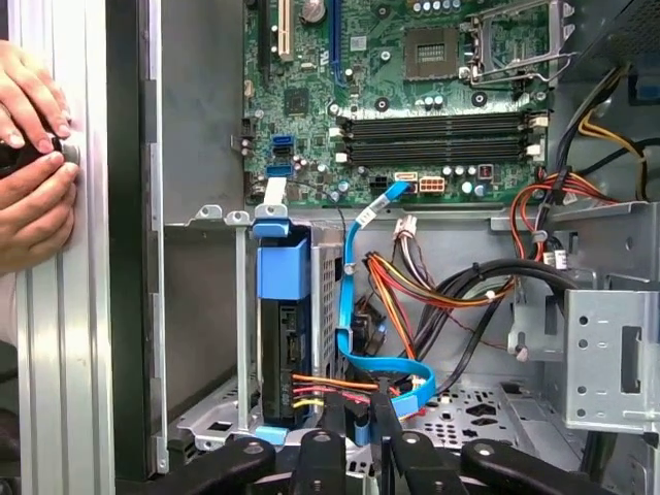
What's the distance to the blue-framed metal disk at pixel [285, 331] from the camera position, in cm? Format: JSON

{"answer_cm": 21.0}

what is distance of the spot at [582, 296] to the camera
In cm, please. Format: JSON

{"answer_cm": 17.2}

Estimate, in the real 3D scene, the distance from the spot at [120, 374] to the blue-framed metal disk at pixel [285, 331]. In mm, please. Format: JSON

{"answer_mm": 87}

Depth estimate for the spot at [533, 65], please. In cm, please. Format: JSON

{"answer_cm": 29.7}

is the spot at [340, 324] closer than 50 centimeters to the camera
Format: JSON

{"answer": true}

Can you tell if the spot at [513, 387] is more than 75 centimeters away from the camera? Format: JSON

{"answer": false}

